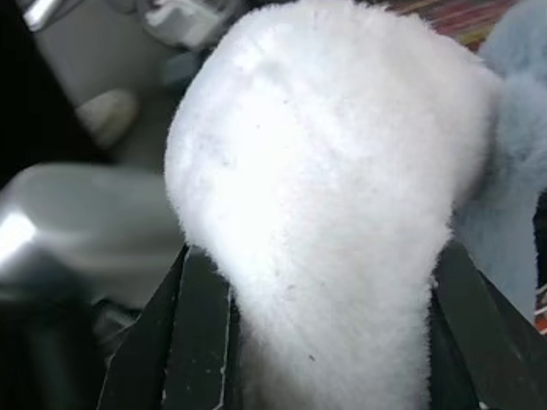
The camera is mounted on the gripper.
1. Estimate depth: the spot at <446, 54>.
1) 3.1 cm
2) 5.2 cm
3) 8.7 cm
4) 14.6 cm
3
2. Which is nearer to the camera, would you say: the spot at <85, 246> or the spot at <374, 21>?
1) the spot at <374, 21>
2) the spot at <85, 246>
1
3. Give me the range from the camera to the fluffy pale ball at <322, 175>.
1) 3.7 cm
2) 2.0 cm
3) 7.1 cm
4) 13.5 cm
3
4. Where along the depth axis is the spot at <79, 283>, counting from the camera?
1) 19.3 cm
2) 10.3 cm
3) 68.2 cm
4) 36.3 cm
4
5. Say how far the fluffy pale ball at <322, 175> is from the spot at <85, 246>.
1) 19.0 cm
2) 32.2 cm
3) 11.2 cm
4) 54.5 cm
2
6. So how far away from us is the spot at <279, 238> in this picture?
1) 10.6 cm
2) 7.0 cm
2
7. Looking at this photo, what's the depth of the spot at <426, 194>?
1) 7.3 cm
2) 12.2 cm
1
